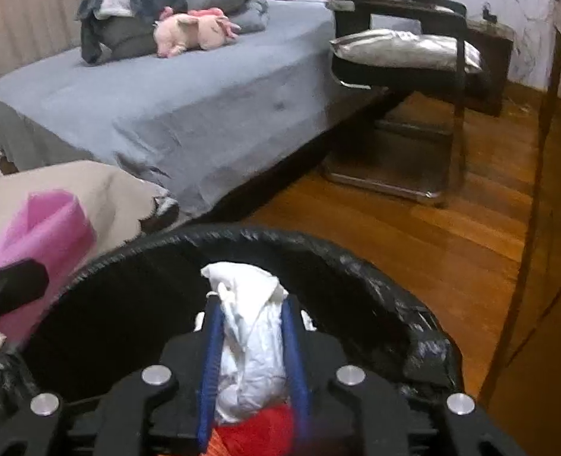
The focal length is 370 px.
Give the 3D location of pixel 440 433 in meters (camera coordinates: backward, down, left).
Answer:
(-0.066, 0.045, -0.036)

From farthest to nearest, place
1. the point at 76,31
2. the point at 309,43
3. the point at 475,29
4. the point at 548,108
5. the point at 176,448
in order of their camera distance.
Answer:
the point at 76,31 > the point at 475,29 > the point at 548,108 > the point at 309,43 > the point at 176,448

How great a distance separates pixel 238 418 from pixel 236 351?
25 mm

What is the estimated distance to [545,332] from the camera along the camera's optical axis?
0.420 m

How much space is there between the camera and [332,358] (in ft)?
0.298

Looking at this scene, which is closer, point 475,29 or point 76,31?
point 475,29

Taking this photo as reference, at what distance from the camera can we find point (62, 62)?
1500mm

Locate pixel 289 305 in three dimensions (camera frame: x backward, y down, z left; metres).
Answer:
(-0.114, 0.025, -0.003)

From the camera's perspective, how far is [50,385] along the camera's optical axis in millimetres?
239

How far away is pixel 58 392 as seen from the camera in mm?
245

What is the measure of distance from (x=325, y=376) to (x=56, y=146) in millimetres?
1001

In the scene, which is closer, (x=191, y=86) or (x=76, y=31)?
(x=191, y=86)

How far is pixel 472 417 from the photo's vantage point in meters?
0.065

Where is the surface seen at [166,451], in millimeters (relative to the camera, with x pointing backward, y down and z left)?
(-63, 47, 23)

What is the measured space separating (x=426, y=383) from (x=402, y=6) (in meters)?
0.915

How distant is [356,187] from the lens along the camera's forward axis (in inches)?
48.67

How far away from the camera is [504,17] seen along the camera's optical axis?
152.2 cm

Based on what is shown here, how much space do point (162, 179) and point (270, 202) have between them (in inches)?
18.13

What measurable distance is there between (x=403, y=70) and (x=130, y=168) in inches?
30.39

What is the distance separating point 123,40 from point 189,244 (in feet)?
4.570

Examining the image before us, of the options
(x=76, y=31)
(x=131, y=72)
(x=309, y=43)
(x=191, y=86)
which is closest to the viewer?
(x=191, y=86)

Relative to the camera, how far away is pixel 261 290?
0.117 m

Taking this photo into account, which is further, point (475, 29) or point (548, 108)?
point (475, 29)
